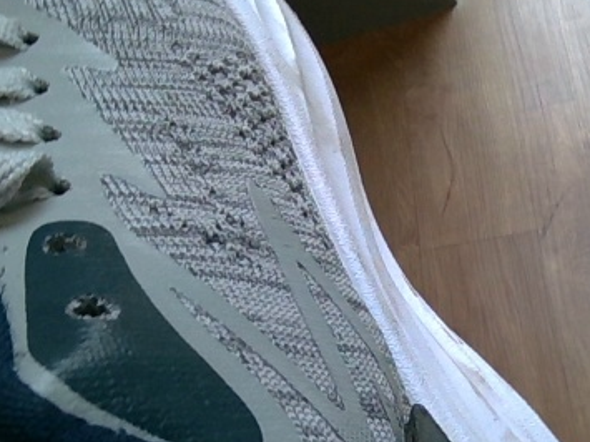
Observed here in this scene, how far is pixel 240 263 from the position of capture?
3.42 inches

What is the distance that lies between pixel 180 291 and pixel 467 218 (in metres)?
0.596

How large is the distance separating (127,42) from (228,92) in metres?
0.020

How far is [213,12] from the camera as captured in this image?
5.34 inches

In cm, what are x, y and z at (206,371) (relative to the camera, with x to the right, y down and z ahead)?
(-0.9, 1.6, 7.0)

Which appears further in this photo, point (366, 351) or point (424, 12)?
point (424, 12)

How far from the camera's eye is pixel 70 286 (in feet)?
0.247

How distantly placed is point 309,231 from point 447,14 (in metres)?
0.751

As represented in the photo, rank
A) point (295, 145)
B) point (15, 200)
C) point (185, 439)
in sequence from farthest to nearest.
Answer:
point (295, 145) → point (15, 200) → point (185, 439)

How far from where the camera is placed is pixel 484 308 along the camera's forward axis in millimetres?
595

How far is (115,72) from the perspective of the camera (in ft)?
0.379

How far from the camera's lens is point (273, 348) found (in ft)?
0.251

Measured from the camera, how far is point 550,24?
0.722 m

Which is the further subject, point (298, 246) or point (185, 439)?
point (298, 246)

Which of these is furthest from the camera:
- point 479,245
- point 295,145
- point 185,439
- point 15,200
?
point 479,245

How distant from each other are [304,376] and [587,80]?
68.3 centimetres

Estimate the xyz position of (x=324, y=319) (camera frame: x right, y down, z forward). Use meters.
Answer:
(0.004, 0.013, 0.088)

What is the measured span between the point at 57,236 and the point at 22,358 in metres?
0.020

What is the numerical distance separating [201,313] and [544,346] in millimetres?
541

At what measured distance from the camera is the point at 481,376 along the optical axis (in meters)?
0.133

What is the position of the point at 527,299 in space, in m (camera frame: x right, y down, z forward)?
(0.211, 0.071, 0.584)

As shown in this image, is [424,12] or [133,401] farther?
[424,12]

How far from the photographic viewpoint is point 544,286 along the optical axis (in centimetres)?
58.3
